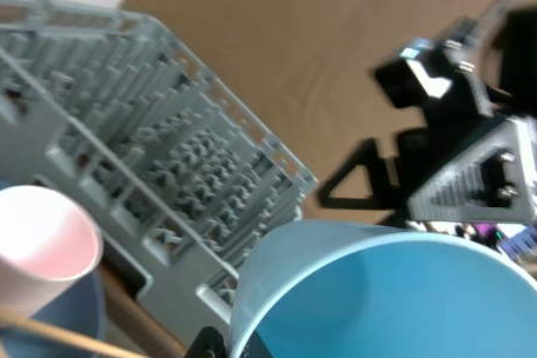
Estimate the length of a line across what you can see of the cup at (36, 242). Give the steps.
True span ≈ 8.6 cm
Endpoints: (11, 311), (56, 191)
Span in pixels = √((56 − 11)² + (311 − 191)²) = 128 px
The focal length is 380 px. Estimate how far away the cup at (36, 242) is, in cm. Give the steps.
Distance = focal length × true span / span in pixels = 380 × 8.6 / 128 = 25.5 cm
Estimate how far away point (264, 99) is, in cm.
91.7
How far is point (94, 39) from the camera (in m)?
0.518
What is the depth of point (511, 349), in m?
0.100
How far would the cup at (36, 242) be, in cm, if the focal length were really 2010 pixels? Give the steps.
Distance = focal length × true span / span in pixels = 2010 × 8.6 / 128 = 135.0 cm
